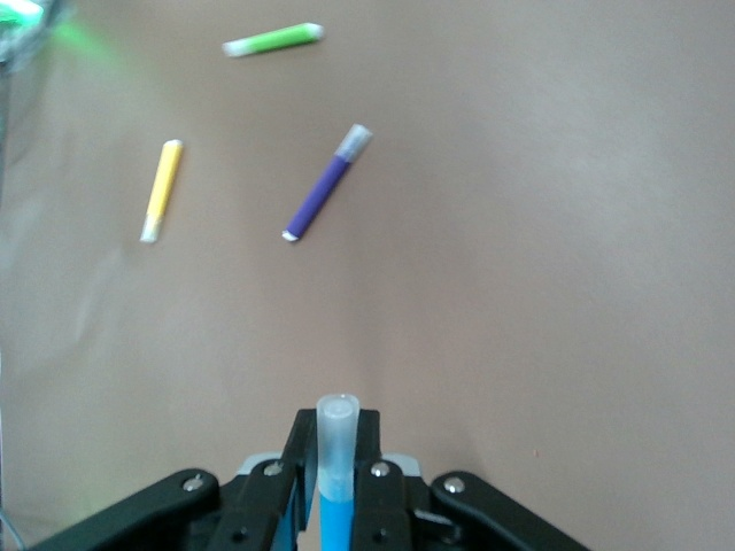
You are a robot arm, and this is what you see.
Report the depth value at the surface at (494,483). -> Estimated at 33.1 cm.
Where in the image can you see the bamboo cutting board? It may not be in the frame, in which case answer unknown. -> unknown
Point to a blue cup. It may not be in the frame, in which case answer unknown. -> unknown
Please estimate how far the sky-blue marker near (335,518) lies from the surface at (57,196). It may not be in the frame, in which case answer unknown. -> Looks like 75.4 cm.
